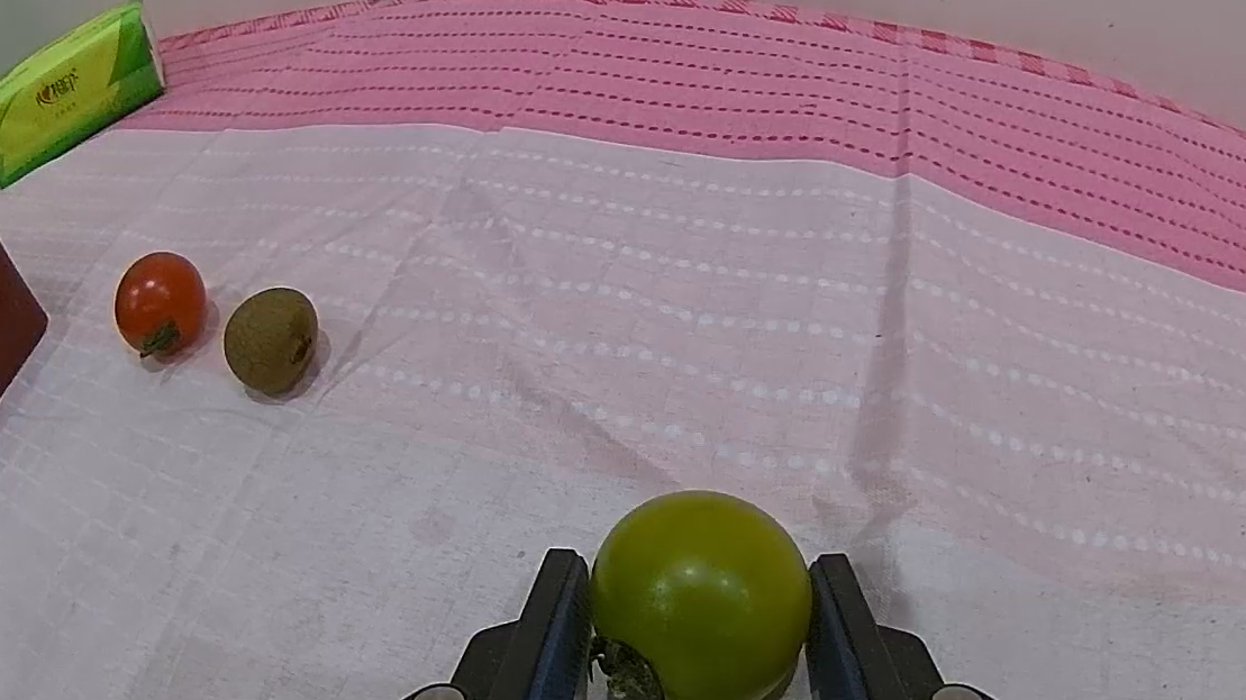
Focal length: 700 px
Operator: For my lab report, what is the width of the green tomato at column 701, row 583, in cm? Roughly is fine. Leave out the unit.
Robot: 3
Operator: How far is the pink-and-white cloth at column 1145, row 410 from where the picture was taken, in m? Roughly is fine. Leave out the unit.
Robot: 0.15
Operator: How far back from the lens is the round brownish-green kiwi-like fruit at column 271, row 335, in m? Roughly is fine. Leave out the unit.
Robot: 0.14
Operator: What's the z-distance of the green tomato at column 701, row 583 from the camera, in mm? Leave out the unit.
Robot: 95
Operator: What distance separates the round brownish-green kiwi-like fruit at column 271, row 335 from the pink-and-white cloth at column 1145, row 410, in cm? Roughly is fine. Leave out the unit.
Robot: 22
